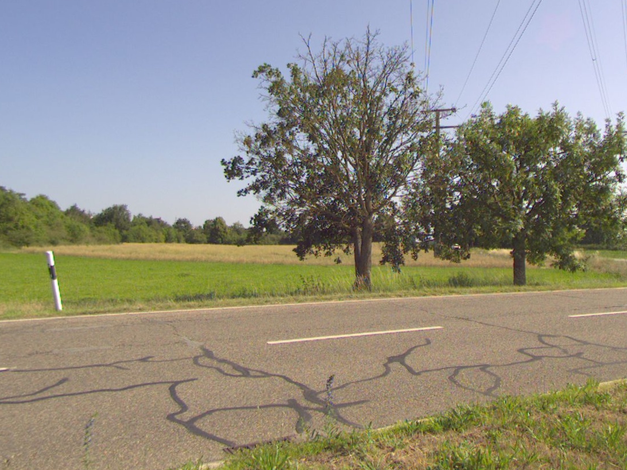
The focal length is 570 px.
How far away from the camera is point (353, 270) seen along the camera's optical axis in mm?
16050

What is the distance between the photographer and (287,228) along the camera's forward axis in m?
16.7

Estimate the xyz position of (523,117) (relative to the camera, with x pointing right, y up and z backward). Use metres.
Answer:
(6.48, 3.50, -17.29)

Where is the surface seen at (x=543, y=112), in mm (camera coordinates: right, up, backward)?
(6896, 3520, -16782)

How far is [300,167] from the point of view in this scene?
16.1 m

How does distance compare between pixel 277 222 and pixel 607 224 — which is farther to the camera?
pixel 607 224

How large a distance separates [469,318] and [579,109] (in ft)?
36.5

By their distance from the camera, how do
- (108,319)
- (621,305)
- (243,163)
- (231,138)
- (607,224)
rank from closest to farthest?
1. (108,319)
2. (621,305)
3. (231,138)
4. (243,163)
5. (607,224)

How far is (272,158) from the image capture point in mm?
16823

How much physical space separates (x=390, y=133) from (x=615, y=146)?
794cm

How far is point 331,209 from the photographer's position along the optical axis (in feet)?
50.7

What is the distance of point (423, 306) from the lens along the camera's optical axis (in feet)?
34.8

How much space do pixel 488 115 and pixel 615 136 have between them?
3.87 meters

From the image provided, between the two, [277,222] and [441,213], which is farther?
[441,213]

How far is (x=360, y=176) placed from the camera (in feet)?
48.4

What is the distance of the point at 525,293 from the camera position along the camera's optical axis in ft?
42.1

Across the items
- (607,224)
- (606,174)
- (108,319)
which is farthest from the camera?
(607,224)

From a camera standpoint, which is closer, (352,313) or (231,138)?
(352,313)

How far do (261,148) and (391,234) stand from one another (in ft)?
15.4

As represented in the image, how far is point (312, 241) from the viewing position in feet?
51.8

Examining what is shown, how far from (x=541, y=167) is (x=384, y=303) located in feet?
28.0

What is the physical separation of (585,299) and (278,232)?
7146mm

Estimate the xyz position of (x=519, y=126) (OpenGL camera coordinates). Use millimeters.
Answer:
(6373, 3224, -17340)
